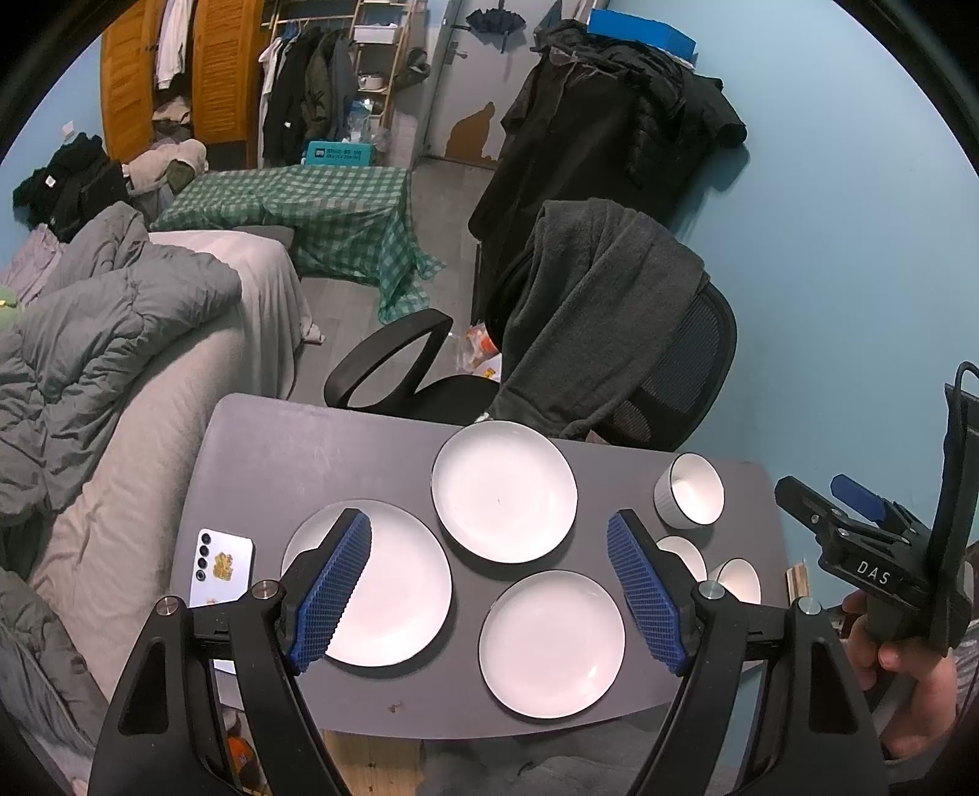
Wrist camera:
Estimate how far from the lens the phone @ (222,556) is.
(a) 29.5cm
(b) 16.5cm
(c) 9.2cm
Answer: a
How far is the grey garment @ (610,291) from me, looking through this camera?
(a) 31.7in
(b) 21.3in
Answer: b
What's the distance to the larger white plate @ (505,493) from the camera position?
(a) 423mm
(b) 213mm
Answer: a
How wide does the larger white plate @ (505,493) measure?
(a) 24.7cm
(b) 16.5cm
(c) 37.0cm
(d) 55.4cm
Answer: b
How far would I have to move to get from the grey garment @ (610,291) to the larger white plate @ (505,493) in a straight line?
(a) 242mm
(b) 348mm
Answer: b
